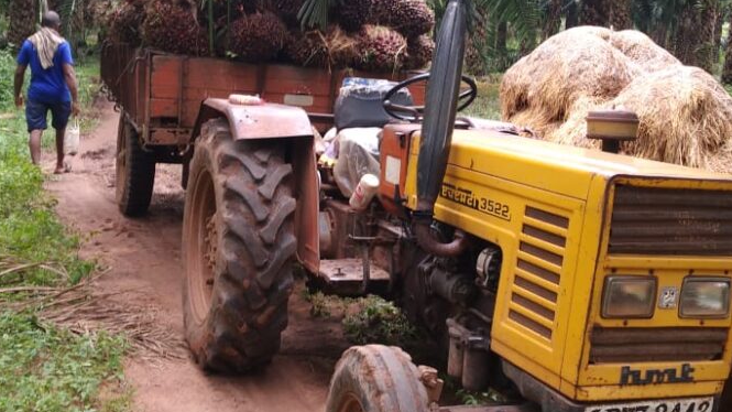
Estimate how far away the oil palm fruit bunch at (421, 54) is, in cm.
640.8
